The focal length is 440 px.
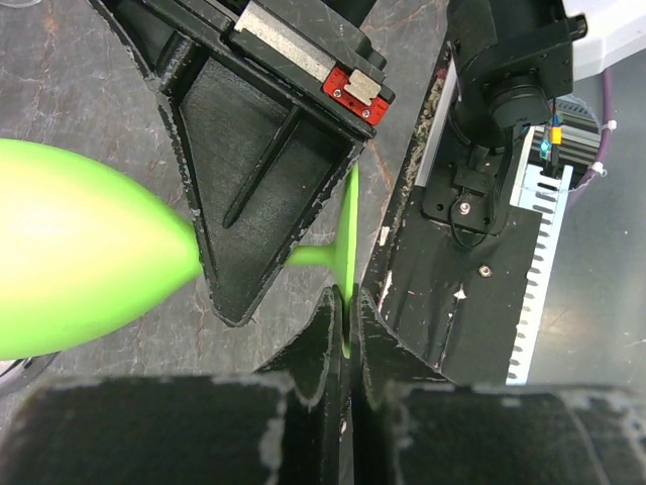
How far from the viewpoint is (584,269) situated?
0.34 meters

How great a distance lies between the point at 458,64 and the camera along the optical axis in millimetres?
276

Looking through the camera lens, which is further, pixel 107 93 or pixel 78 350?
pixel 107 93

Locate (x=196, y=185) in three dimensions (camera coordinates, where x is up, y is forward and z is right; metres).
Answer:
(0.019, 0.150, -0.042)

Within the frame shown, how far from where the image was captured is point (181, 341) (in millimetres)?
364

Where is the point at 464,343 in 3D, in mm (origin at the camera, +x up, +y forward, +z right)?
(-80, 339, 113)

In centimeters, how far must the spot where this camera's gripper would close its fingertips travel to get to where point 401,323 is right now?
21.3

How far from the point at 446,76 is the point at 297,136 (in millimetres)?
304

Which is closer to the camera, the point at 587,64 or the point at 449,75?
the point at 587,64

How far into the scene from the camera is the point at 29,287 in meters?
0.14

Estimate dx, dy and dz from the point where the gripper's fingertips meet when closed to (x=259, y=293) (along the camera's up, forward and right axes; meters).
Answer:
(0.001, 0.011, -0.031)

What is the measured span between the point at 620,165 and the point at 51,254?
0.41 m

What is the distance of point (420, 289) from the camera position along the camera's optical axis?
13.93 inches

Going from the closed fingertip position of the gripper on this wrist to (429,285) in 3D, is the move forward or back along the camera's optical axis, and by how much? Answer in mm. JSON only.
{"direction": "forward", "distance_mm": 204}

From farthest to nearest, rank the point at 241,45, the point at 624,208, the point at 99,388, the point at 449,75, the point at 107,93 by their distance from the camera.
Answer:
the point at 107,93
the point at 449,75
the point at 624,208
the point at 241,45
the point at 99,388

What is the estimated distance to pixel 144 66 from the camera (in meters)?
0.14

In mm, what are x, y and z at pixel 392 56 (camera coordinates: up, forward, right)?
(174, 405, 65)

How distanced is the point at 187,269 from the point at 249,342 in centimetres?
20.9

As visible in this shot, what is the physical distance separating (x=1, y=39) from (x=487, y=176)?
47.6 cm

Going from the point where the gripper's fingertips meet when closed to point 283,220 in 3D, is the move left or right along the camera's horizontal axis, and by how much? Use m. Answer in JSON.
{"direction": "left", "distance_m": 0.022}

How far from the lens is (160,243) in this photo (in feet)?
0.50

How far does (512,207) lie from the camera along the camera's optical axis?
0.36 meters

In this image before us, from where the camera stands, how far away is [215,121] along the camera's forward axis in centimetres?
14.5

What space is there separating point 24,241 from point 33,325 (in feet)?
0.09

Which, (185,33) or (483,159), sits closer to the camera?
(185,33)

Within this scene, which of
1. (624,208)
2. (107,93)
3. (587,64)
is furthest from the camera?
(107,93)

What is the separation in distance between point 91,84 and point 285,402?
472mm
